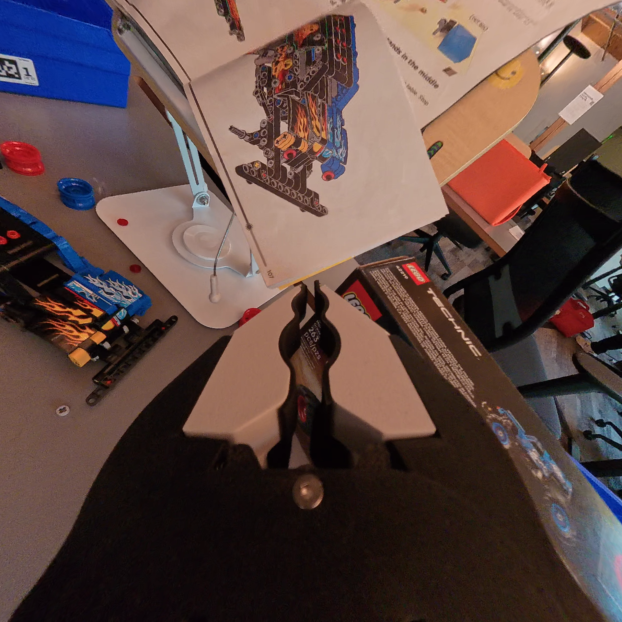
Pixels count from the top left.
the point at [443, 349] depth estimate: 17 cm
camera-to-point at [97, 7] distance: 39 cm
farther from viewpoint the point at [197, 237] vs the point at [607, 412]: the point at [607, 412]
camera depth of the point at [273, 420]: 7 cm
